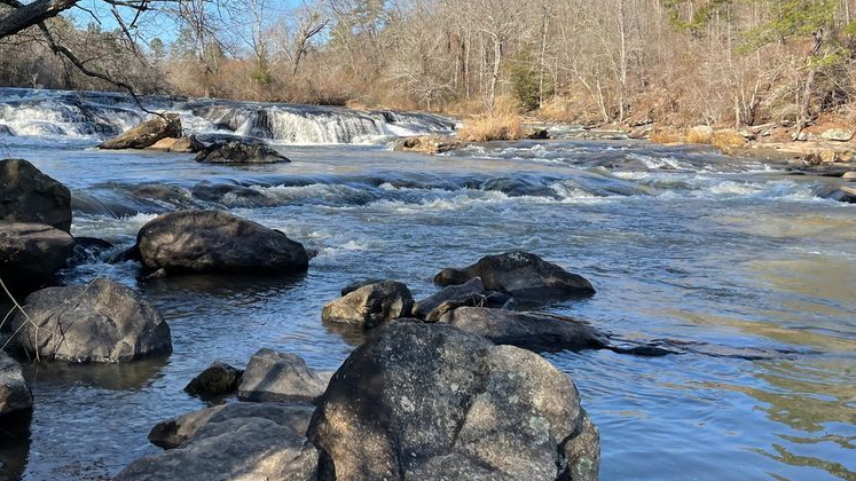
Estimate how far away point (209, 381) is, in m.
4.938
